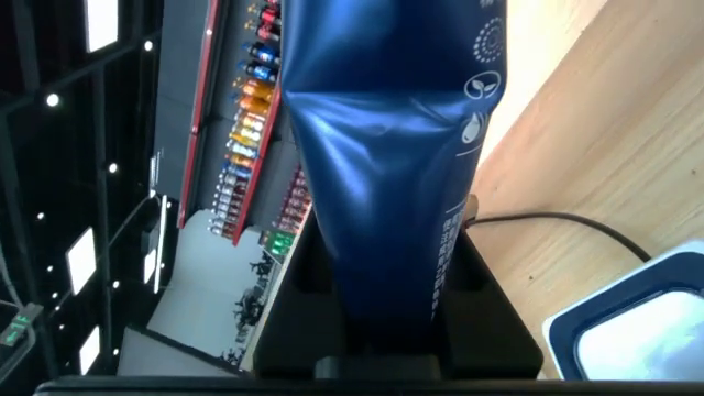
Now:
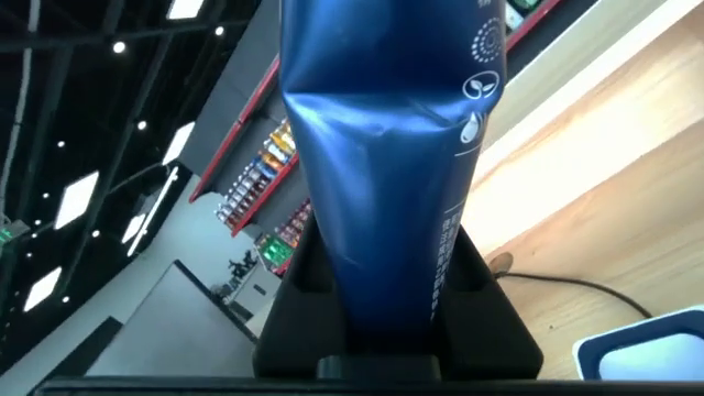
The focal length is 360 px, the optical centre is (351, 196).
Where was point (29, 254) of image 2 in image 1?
[61, 326]
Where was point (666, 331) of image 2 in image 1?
[648, 291]
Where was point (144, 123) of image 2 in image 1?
[114, 165]
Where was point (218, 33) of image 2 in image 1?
[148, 48]
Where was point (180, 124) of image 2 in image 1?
[151, 153]
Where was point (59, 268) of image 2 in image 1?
[97, 327]
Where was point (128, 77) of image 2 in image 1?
[78, 126]
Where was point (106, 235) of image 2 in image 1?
[126, 282]
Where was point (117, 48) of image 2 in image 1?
[51, 102]
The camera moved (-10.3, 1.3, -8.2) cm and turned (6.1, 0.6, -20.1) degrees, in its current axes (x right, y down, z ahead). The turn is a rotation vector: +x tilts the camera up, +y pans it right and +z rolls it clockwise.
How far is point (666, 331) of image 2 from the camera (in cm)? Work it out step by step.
Same point in image 1: (648, 291)
Lens distortion: small
Without the rotation = (648, 291) rotated by (-6.1, -0.6, 20.1) degrees = (597, 433)
Disparity in y = 433 - 331 = 102 px
Pixels from centre = 433 - 196 = 237 px
Depth = (focal length * move down - pixels from centre * move ahead) / disparity = (360 * 1.3 - 237 * (-8.2)) / 102 = (468 - (-1943.4)) / 102 = 2411.4 / 102 = 23.6 cm
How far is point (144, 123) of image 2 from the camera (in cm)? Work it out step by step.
Same point in image 1: (114, 165)
Lens distortion: small
Without the rotation = (114, 165) rotated by (-6.1, -0.6, 20.1) degrees = (131, 123)
Disparity in x = 131 - 144 = -13 px
Pixels from centre = 131 - 351 = -220 px
Depth = (focal length * move right - pixels from centre * move ahead) / disparity = (360 * (-10.3) - (-220) * (-8.2)) / (-13) = (-3708 - 1804) / (-13) = -5512 / (-13) = 424.0 cm
